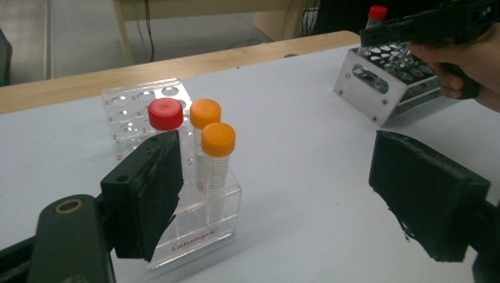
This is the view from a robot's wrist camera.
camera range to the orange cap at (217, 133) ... 6.1 in
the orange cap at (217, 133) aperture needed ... 0.8 in
